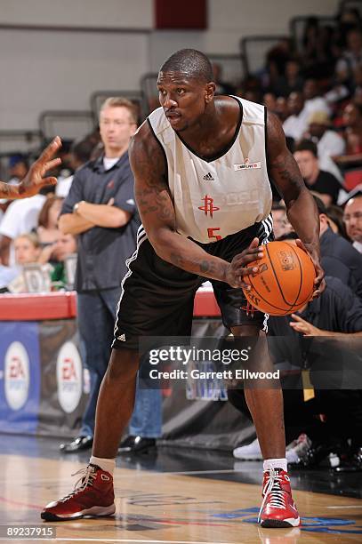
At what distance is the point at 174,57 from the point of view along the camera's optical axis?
7236 millimetres

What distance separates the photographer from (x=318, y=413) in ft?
35.2

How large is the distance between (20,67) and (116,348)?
27010mm

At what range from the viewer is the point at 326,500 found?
865 centimetres

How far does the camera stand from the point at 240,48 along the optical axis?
35162 mm

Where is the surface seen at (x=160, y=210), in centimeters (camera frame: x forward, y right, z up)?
(748, -8, 23)

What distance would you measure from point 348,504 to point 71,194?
445 cm

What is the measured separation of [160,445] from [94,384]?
70 cm

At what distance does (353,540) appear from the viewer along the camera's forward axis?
690 cm

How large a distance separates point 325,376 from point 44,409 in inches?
197

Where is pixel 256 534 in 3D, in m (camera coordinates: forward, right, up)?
(7.13, 0.27, -0.92)

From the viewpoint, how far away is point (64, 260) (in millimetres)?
15947

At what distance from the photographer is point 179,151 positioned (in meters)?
7.53

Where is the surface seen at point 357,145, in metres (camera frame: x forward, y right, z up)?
(22.48, 1.96, 1.40)

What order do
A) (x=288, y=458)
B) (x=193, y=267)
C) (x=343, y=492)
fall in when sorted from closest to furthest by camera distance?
(x=193, y=267) < (x=343, y=492) < (x=288, y=458)

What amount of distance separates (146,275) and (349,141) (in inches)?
591

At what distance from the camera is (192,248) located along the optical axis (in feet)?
23.8

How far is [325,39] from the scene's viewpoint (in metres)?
31.2

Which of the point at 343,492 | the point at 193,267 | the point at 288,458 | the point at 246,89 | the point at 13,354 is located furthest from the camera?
the point at 246,89

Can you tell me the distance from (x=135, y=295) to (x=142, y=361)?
284mm

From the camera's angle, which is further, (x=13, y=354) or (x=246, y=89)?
(x=246, y=89)

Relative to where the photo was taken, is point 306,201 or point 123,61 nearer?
point 306,201

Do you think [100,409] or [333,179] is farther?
[333,179]
